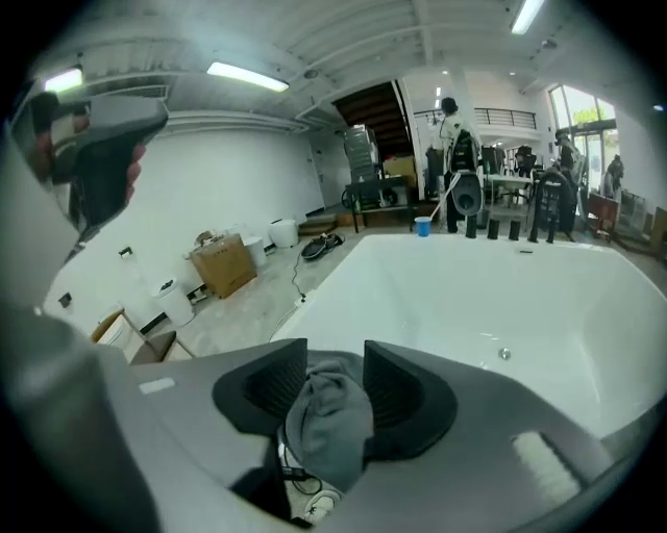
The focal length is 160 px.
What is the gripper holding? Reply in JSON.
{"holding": "grey cloth"}

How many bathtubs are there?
Just one

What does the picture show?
A wide-angle view of a white-walled room with a large white bathtub, cardboard boxes and people in the background, seen past a gripper with a grey cloth between its jaws.

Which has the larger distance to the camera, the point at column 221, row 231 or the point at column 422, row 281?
the point at column 221, row 231

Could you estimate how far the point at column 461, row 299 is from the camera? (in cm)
53 cm

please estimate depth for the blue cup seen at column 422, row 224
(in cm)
62 cm

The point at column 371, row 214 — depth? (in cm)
283 cm

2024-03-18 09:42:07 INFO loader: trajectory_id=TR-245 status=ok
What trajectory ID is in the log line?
The trajectory ID is TR-245.

